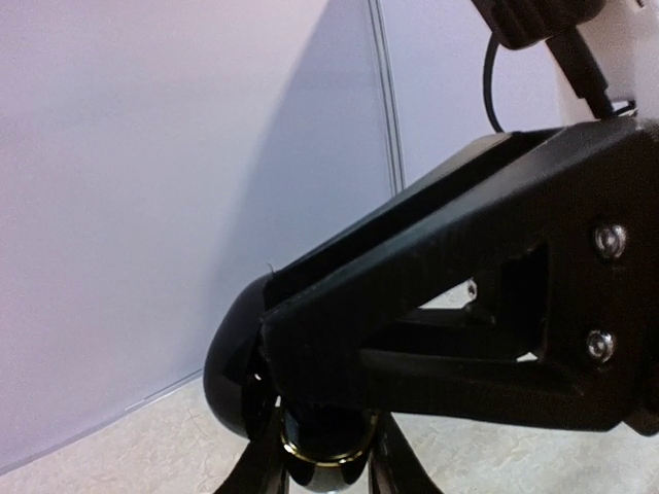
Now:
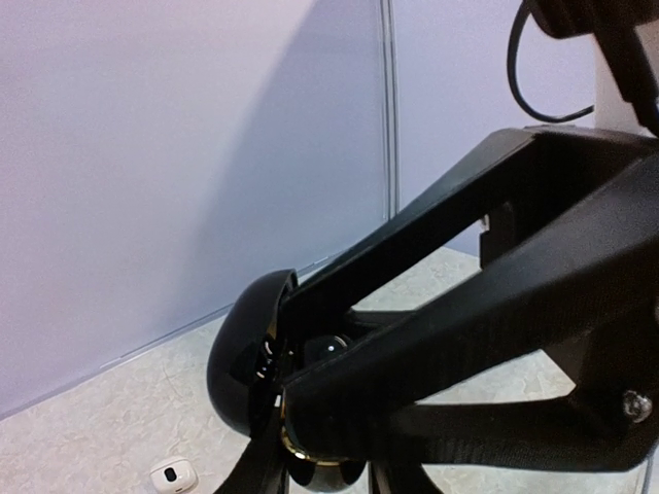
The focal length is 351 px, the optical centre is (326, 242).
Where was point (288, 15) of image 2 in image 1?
[285, 56]
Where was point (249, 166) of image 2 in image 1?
[259, 207]
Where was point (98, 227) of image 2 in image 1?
[116, 276]
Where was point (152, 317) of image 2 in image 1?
[174, 359]
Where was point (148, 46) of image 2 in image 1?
[152, 97]
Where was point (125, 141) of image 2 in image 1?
[136, 191]
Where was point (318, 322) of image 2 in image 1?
moved
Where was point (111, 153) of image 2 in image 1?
[124, 204]
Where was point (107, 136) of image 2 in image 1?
[119, 187]
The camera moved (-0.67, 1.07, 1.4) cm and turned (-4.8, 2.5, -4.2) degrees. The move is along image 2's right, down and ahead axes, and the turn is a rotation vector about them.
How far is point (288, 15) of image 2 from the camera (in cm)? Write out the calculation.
Same point in image 1: (285, 56)
Lens distortion: too large to triangulate
Estimated depth ≈ 60.4 cm
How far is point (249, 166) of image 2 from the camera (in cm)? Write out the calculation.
Same point in image 1: (259, 207)
Lens distortion: small
With the camera's turn undone = (259, 207) rotated by (4.8, -2.5, 4.2) degrees = (246, 171)
Shift in y = 171 - 166 = 5 px, too small to triangulate
Estimated depth ≈ 64.6 cm
